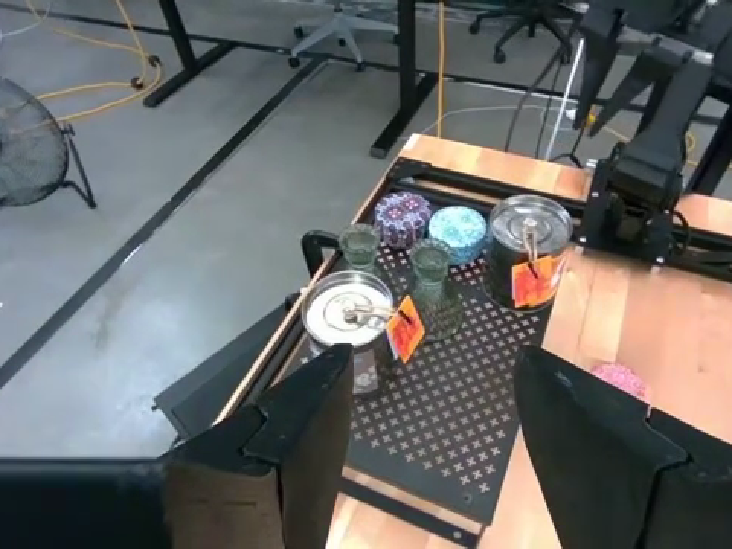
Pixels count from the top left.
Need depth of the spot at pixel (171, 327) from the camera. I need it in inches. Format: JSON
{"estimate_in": 67.7}
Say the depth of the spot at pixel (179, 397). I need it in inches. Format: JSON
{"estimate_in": 39.8}
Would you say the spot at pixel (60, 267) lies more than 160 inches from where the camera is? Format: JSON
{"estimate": false}
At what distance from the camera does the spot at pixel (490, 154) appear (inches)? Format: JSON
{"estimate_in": 34.7}
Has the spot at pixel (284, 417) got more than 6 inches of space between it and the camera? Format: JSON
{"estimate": false}
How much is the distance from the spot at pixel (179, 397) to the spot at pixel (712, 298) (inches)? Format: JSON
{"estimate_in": 37.4}
